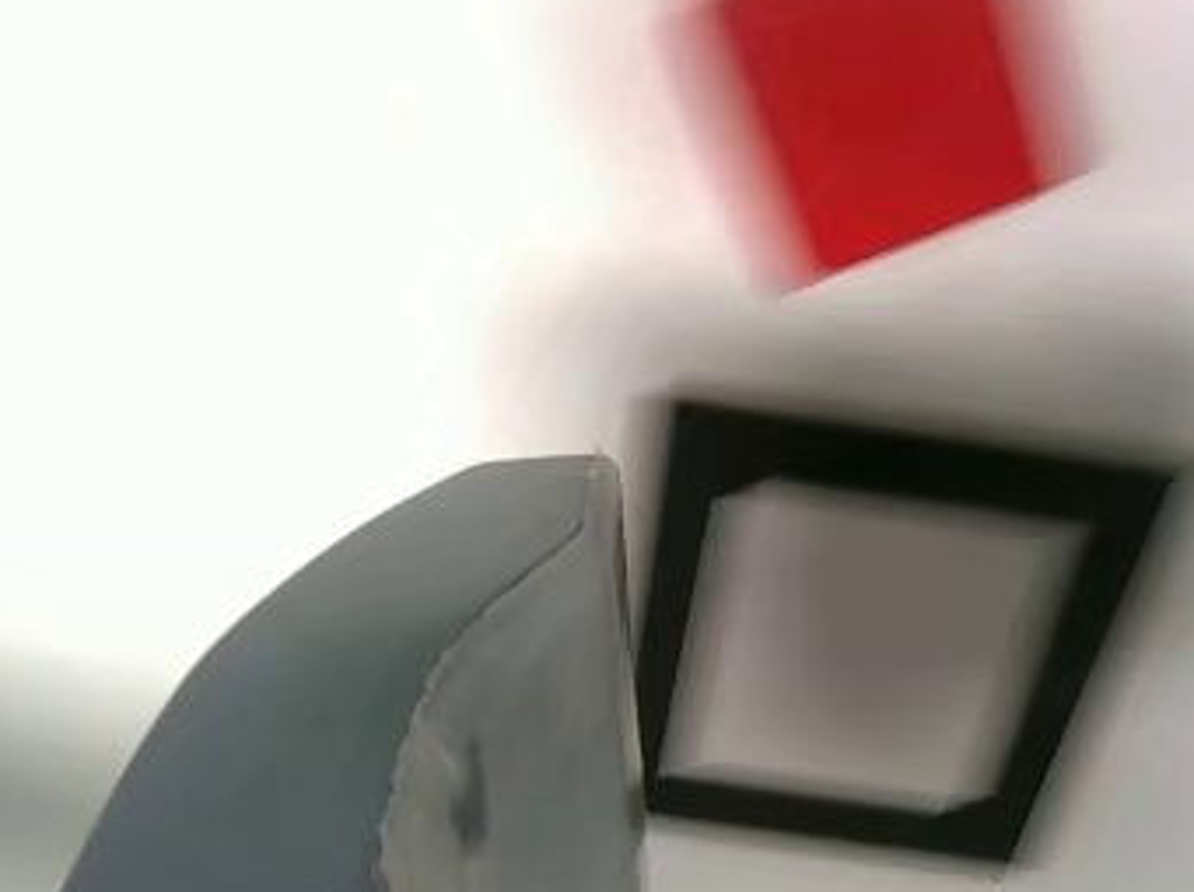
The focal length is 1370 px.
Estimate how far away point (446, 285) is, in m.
0.234
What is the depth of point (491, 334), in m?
0.239
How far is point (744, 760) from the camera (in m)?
0.290
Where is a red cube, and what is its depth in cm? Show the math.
Pixel: (880, 61)
Opposite edges: (732, 112), (1028, 4)
Size in pixels = √((1028 − 732)² + (112 − 4)²) = 315 px
True size ≈ 3.7 cm
Depth = focal length × true size / size in pixels = 1370 × 3.7 / 315 = 16.1 cm
